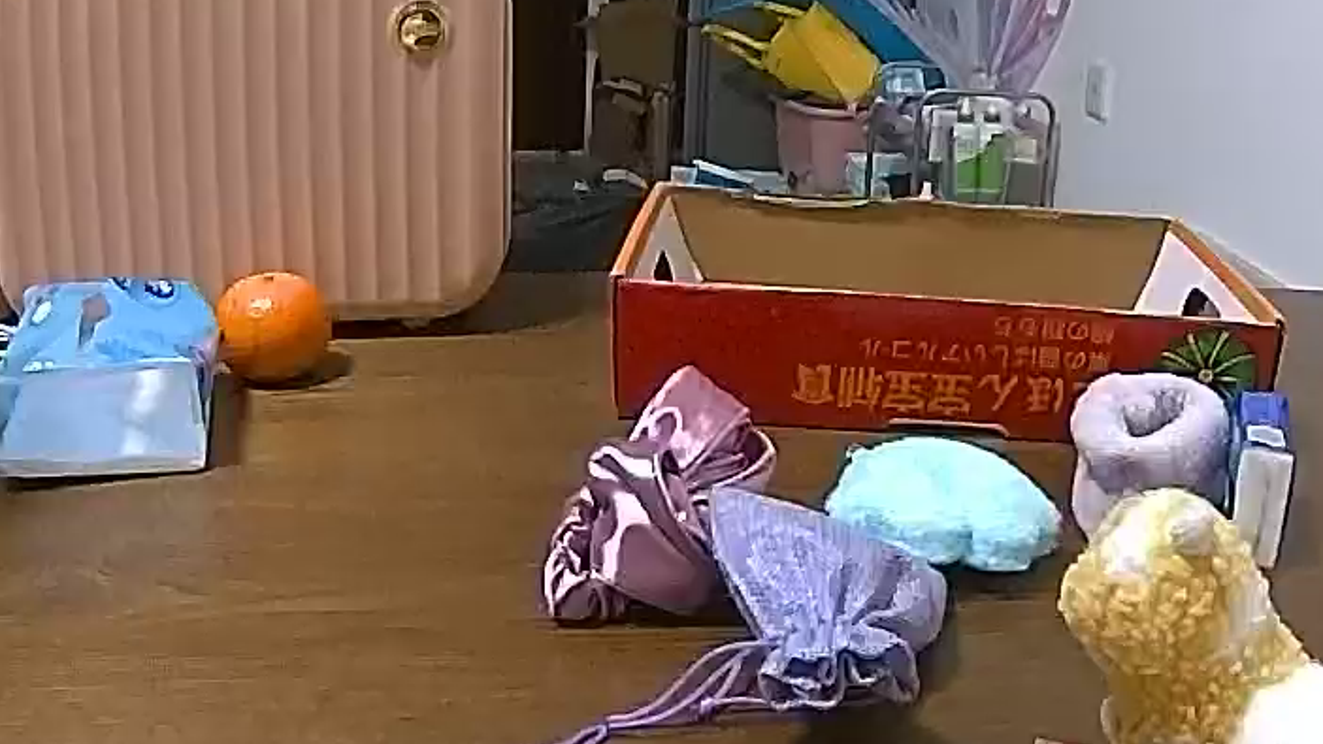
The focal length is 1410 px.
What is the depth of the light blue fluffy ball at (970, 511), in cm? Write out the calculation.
True size ~ 8.6 cm
Edge pixels: (852, 456), (1050, 549)
Size in the image = sqrt((1050 - 852)**2 + (549 - 456)**2) = 219 px
Distance = focal length * true size / size in the image = 1410 * 8.6 / 219 = 55.4 cm
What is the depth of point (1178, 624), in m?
0.373
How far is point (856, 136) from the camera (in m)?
2.789
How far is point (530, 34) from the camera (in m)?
4.819
